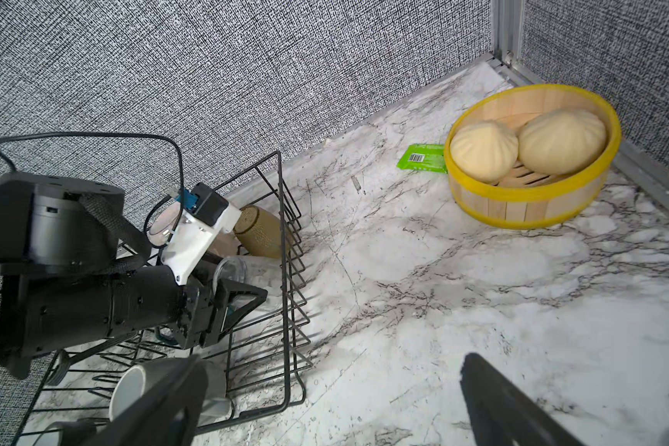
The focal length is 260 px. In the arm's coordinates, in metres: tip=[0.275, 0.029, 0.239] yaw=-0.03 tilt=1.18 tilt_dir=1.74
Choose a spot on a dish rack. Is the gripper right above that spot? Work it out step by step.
Dish rack: at (261, 358)
Going straight down, the gripper lands at: (435, 420)
Error right in the picture ≈ -0.224 m
Error up in the picture ≈ 0.072 m
Picture right, in the arm's axes = (cos(yaw), sin(yaw)) = (cos(-0.03), sin(-0.03)) = (1.000, -0.030)
Picture up, in the arm's axes = (-sin(yaw), cos(yaw)) = (0.030, 1.000)
Move = error right × picture right + error up × picture up = -0.224 × (1.000, -0.030) + 0.072 × (0.030, 1.000) = (-0.222, 0.079) m
Goal = tip + move = (0.275, 0.029) + (-0.222, 0.079) = (0.053, 0.108) m
Distance to move = √((-0.222)² + 0.079²) = 0.236 m
Lined up (within 0.02 m)? 0.236 ≥ 0.02, so no
